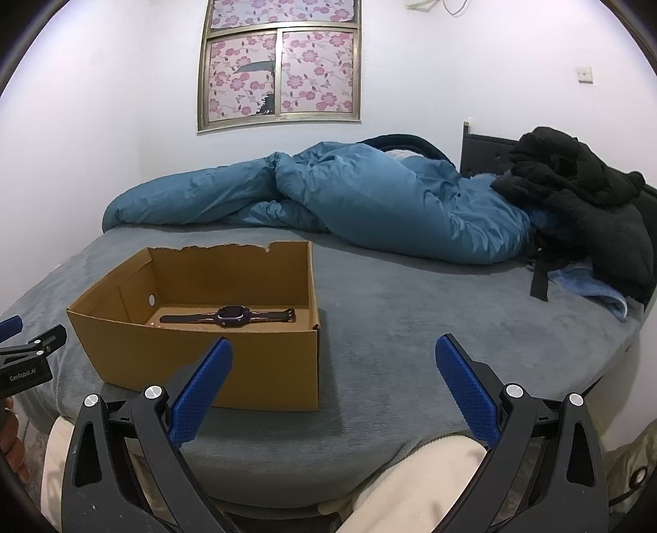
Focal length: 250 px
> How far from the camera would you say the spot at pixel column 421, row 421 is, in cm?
Around 22.0 cm.
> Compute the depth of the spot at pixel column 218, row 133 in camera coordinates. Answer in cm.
Maybe 172.2 cm.
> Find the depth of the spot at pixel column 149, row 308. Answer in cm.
Around 35.4 cm.
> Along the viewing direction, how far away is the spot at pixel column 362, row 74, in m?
It's about 1.612 m away.
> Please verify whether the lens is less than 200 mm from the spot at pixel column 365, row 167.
no
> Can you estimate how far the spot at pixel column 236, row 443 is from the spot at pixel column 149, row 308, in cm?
About 29.9 cm, straight-line.
